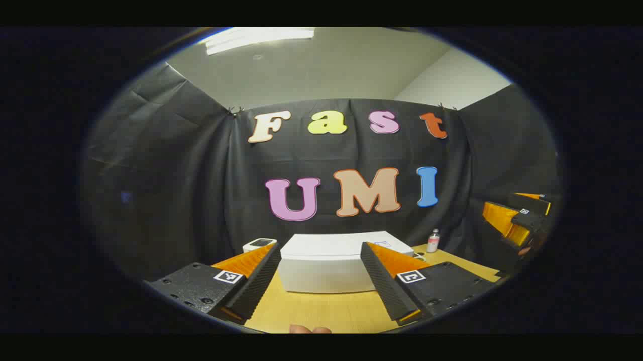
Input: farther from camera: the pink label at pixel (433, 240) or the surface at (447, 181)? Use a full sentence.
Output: Between the pink label at pixel (433, 240) and the surface at (447, 181), the greater distance from the camera belongs to the surface at (447, 181).
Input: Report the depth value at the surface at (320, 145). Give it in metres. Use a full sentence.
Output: The camera is separated from the surface at (320, 145) by 0.762 m.
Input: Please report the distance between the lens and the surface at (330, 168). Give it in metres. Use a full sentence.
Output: Relative to the camera, the surface at (330, 168) sits at a depth of 0.753 m.
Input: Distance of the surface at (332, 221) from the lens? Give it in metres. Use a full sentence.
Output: Looking through the camera, the surface at (332, 221) is about 0.736 m away.
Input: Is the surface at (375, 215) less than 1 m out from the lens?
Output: yep
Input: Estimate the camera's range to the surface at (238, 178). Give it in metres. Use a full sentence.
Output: The camera is separated from the surface at (238, 178) by 0.755 m.
